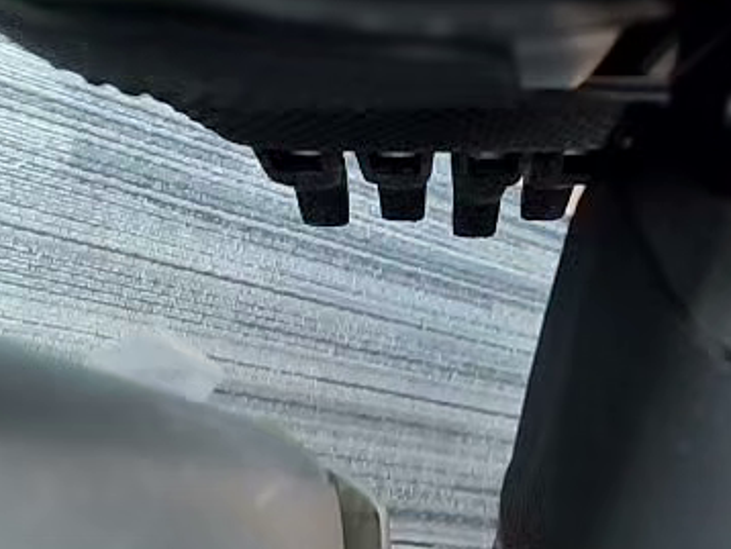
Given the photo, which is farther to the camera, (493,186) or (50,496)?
(493,186)

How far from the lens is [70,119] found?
493 mm

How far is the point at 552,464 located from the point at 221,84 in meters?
0.047

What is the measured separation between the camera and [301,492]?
0.102 meters

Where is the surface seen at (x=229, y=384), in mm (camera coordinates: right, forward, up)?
(-101, 472, -83)

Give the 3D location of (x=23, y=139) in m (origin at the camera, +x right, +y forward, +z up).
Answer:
(-0.238, 0.478, 0.093)

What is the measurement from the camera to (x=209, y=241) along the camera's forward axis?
19.66 inches

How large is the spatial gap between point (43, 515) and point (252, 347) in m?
0.419

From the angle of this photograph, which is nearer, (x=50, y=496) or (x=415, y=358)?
(x=50, y=496)

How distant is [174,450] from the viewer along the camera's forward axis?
89 mm

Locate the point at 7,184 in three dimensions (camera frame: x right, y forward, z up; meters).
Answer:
(-0.244, 0.465, 0.060)

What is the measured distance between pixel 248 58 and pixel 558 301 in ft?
0.119

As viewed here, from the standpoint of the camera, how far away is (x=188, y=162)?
1.682 ft

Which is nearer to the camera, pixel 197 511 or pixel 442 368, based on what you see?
pixel 197 511

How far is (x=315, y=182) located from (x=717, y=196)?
104 mm

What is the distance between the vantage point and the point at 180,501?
8.5cm

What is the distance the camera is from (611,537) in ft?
0.167

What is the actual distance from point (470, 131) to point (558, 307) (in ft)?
0.072

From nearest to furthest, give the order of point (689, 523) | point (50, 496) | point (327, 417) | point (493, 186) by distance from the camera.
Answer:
point (689, 523) → point (50, 496) → point (493, 186) → point (327, 417)

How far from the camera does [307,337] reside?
50.1 cm

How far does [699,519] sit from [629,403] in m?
0.011

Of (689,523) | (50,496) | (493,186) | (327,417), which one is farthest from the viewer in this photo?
(327,417)

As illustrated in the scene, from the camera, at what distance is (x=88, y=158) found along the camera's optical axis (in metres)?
0.489
